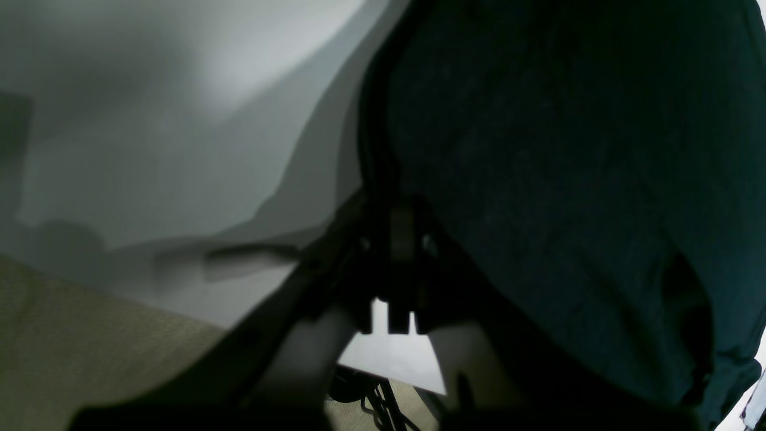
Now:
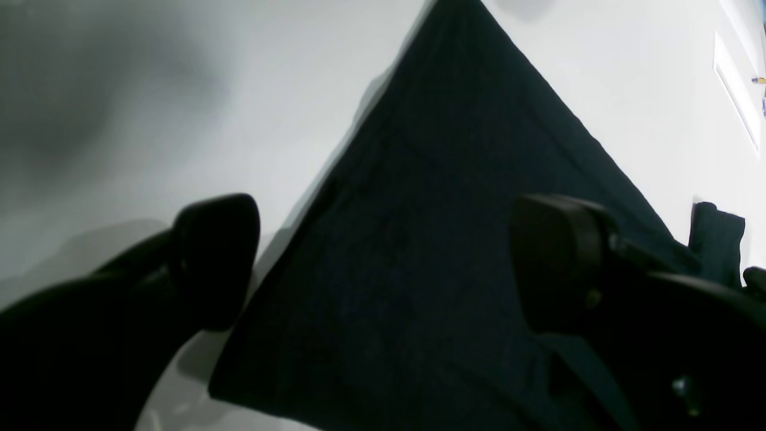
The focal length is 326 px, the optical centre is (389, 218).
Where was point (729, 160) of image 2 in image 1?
out of view
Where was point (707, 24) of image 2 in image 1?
out of view
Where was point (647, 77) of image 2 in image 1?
out of view
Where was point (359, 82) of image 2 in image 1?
out of view
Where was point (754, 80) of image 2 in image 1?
out of view
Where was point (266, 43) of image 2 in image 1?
out of view
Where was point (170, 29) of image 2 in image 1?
out of view
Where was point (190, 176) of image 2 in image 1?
out of view
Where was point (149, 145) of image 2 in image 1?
out of view
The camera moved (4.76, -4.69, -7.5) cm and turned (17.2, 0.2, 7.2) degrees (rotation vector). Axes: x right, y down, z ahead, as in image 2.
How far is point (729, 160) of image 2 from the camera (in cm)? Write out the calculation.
In image 1: out of view, so can't triangulate
Depth ≈ 45.3 cm
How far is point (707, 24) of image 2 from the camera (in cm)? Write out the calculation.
In image 1: out of view, so can't triangulate
Depth ≈ 46.0 cm
